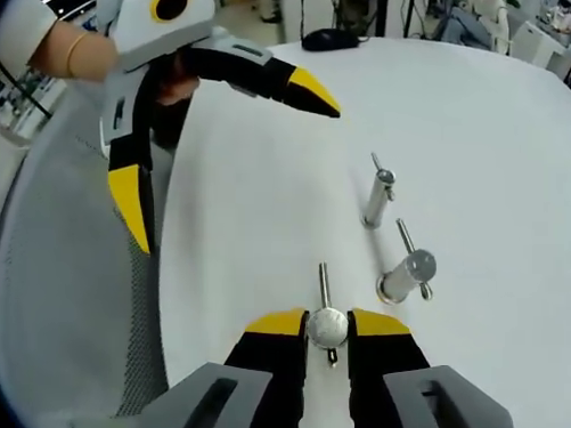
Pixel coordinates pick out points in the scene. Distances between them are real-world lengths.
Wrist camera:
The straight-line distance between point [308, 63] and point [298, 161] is 0.225 m.
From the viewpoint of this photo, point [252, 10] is 3.141 m away.
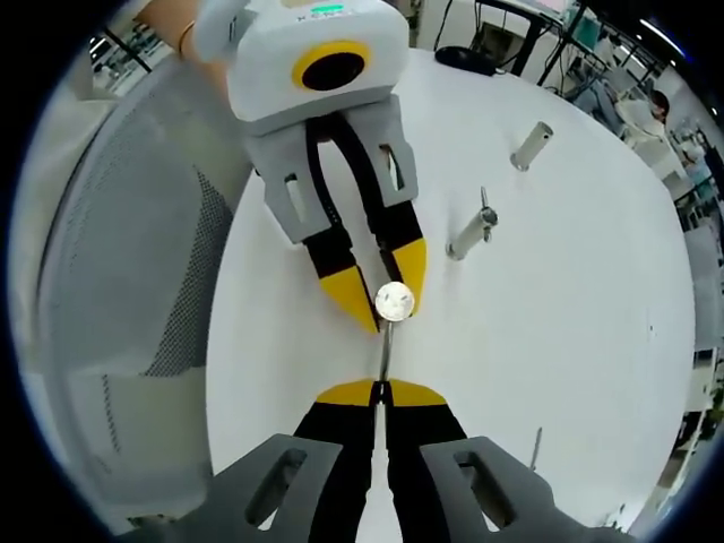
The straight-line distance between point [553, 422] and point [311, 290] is 0.259 m.
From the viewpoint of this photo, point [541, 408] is 0.155 m away.
